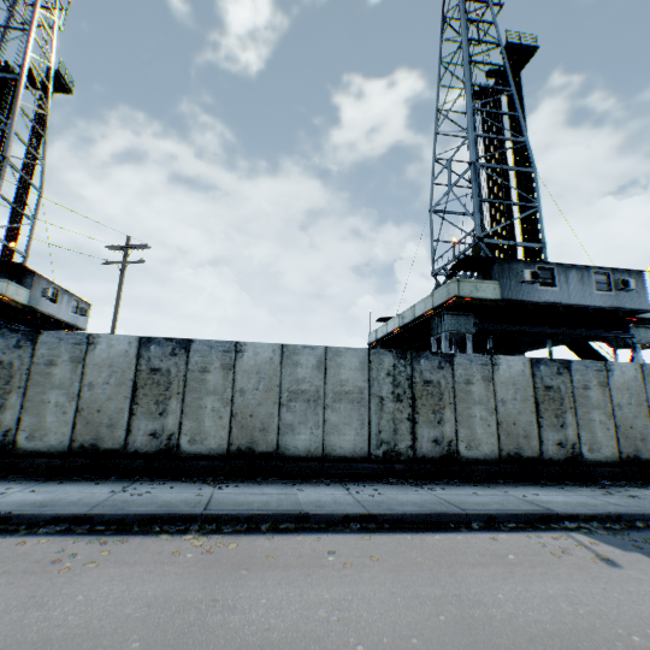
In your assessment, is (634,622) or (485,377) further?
(485,377)

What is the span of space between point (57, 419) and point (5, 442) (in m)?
1.16

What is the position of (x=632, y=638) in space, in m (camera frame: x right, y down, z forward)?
(2.90, 2.96, 3.84)

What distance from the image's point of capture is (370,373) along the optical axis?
1072cm

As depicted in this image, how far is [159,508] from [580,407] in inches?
449

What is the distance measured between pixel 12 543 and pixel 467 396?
1015 cm

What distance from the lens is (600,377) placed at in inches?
466

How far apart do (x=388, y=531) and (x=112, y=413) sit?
699 centimetres

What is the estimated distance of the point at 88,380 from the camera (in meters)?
9.51

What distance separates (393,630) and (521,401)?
9027 millimetres

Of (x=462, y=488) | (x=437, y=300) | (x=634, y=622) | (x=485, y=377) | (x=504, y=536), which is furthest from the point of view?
(x=437, y=300)

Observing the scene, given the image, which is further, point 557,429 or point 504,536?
point 557,429

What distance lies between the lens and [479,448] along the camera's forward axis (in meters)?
10.8

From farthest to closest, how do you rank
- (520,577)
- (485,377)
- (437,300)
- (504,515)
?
(437,300) > (485,377) > (504,515) > (520,577)

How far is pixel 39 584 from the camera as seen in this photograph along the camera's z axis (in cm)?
435

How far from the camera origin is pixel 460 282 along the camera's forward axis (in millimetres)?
15754

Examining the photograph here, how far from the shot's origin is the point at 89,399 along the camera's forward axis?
9.44 m

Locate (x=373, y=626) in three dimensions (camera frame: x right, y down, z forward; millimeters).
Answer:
(462, 2882, 3833)

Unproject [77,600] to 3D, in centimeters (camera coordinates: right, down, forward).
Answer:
(-256, 284, 406)

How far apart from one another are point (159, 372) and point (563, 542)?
9.08 meters

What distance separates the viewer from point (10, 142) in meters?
22.3

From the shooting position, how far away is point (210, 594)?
431 centimetres

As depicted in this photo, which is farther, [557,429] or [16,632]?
[557,429]
